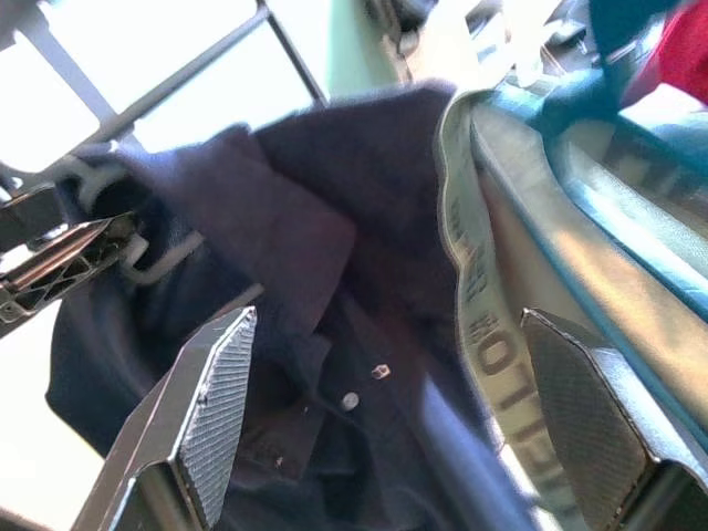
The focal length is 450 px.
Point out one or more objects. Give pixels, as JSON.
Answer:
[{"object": "navy garment", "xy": [278, 287]}]

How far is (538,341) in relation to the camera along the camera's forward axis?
10.1cm

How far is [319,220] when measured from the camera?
0.857ft

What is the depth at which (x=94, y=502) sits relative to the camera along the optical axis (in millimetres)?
61

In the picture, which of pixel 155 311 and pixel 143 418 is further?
pixel 155 311

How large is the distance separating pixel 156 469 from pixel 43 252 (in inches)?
7.14

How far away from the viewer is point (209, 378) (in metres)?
0.078

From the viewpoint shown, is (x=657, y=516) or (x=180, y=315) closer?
(x=657, y=516)

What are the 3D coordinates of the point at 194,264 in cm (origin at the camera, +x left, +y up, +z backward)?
(9.6, -0.4, -26.7)

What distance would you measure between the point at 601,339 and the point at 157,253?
24.5cm

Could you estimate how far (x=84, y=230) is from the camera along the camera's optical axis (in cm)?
22.1

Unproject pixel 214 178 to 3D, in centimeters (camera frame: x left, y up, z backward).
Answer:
(7.8, 4.4, -25.0)

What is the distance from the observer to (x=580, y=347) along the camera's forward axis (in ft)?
0.278

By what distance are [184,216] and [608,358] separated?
0.700 feet

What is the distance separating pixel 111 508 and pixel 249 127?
0.232 m

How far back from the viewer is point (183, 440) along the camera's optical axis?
2.65 inches

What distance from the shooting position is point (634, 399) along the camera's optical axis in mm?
72

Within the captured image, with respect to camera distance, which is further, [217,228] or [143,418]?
[217,228]
